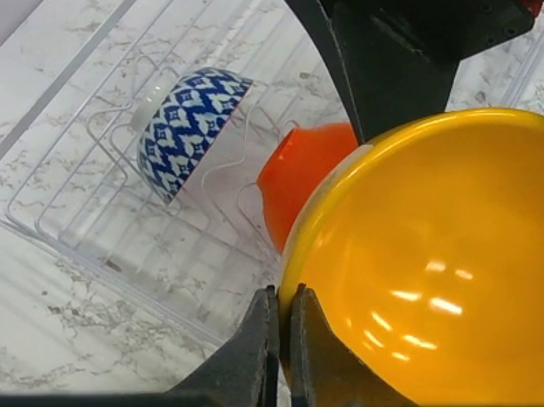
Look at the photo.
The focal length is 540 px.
Between the surface at 149,355 and the surface at 472,133, which is at greater depth?
Answer: the surface at 149,355
Using depth, how far is the surface at 472,133 from the surface at 436,2? A rough figure will do. Write numbers in words.
Answer: three inches
The surface at 294,120 — depth? A rough figure will do. Write numbers in words.
Answer: twenty inches
What's the depth of the surface at 500,94 in this frame? A rough figure will do. Write numbers in words.
Answer: nineteen inches
How far is the surface at 294,120 located from the surface at 500,94? A rough figure will do. Write numbers in words.
Answer: seven inches
How far away from the viewer does the surface at 183,335 sit? A rough figure will do. Write numbers in words.
Answer: seventeen inches
